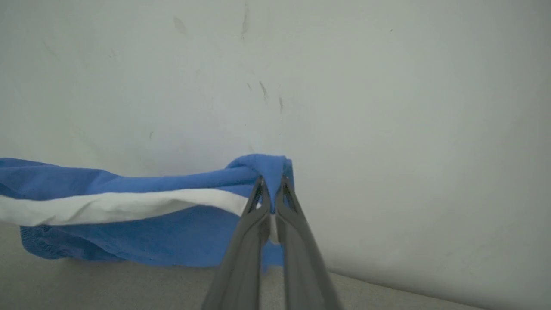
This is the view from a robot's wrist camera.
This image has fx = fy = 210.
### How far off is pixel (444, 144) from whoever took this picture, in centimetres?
Around 20.8 cm

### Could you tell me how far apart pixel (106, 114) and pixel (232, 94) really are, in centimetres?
Around 18.9 cm

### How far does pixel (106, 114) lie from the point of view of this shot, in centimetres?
Around 28.0 cm

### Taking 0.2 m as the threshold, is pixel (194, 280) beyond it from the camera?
Yes

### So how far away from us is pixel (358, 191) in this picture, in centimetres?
Around 26.1 cm

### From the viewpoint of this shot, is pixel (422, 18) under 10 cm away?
No

